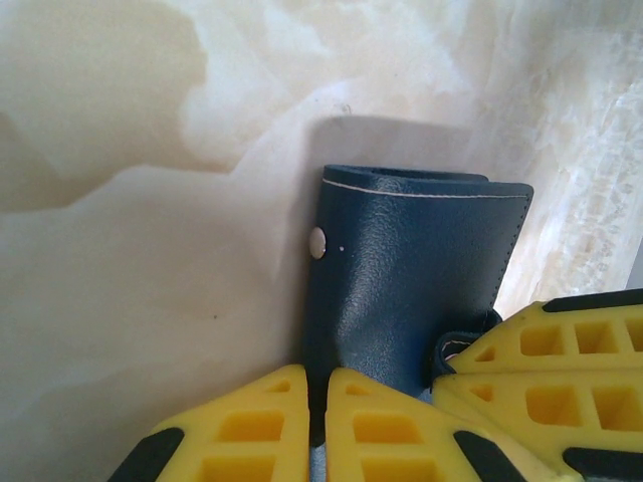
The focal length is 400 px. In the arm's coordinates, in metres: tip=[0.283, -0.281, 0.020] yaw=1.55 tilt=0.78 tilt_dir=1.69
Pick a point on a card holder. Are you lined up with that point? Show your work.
Card holder: pixel (412, 271)
Where the gripper would land if lowered vertically: (296, 373)
Offset right in the image ≈ 0.020 m
Offset up in the image ≈ 0.027 m
Image right, in the arm's axes = (cos(yaw), sin(yaw)) = (cos(1.55), sin(1.55)) = (0.021, 1.000)
Image up, in the arm's axes = (-sin(yaw), cos(yaw)) = (-1.000, 0.021)
Move = offset right · image right + offset up · image up = 0.020 · (0.021, 1.000) + 0.027 · (-1.000, 0.021) = (-0.027, 0.021) m
Target = tip + move = (0.283, -0.281) + (-0.027, 0.021) = (0.256, -0.260) m
Distance to move = √((-0.027)² + 0.021²) = 0.034 m
Lined up (within 0.02 m)? 0.034 ≥ 0.02, so no
